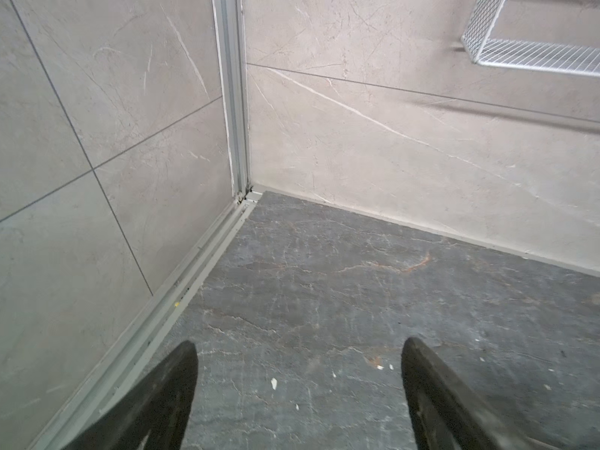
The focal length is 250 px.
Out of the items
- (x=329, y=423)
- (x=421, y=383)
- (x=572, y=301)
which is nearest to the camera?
(x=421, y=383)

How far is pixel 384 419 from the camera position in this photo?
0.923 ft

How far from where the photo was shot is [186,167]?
411 mm

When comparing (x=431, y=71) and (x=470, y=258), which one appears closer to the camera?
(x=431, y=71)

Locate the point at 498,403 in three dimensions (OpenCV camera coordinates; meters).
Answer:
(0.229, 0.191, 0.299)

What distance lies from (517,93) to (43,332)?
653mm

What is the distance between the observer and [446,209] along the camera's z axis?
49.8 cm

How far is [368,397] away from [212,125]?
0.453m

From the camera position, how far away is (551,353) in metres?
0.345

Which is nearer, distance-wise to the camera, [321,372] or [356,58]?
[321,372]

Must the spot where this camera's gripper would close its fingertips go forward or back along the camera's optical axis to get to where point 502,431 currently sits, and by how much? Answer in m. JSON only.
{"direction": "back", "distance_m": 0.043}

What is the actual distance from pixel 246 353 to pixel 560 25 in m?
0.549

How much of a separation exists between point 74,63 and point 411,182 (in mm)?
502

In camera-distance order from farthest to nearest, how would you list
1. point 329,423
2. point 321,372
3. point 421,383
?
1. point 321,372
2. point 329,423
3. point 421,383

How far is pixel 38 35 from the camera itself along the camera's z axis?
195mm

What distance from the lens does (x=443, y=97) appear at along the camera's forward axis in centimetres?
38.9

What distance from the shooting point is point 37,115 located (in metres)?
0.209

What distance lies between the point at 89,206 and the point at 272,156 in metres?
0.341

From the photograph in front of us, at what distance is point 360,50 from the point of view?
383 mm

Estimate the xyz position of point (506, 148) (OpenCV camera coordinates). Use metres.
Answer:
(0.336, -0.117, 0.405)

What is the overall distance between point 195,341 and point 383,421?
233 millimetres

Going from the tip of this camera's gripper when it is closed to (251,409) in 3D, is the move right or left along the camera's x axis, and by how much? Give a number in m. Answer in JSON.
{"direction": "left", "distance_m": 0.051}

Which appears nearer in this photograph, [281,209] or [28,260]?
[28,260]

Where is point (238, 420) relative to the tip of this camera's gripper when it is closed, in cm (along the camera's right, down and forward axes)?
(-6.3, 14.3, 17.5)

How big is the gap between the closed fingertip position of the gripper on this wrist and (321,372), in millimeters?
244

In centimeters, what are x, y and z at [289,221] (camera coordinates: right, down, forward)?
(-2.0, -0.8, 49.3)

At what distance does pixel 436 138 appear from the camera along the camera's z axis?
1.402ft
